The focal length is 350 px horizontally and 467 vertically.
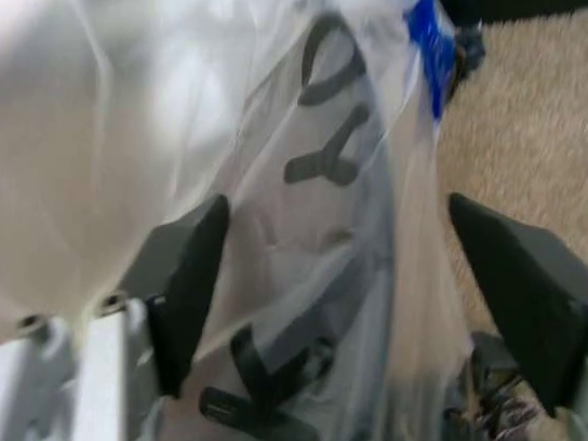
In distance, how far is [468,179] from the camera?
0.358 m

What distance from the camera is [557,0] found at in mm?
356

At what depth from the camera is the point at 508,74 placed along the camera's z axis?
1.222 feet

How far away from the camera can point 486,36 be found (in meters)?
0.391

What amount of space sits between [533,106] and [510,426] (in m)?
0.238

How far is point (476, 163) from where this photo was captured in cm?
35.9

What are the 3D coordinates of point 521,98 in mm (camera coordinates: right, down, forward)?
(240, -96, 361)

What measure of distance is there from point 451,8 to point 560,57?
119 millimetres

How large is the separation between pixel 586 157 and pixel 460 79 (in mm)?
134

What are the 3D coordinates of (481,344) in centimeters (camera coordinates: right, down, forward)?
(16.4, 8.1, 30.4)

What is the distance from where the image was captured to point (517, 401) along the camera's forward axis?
0.283m

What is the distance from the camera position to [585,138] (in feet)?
1.078

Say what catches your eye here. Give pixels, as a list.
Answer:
- garbage bag (283,164)

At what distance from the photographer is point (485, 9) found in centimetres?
38.0
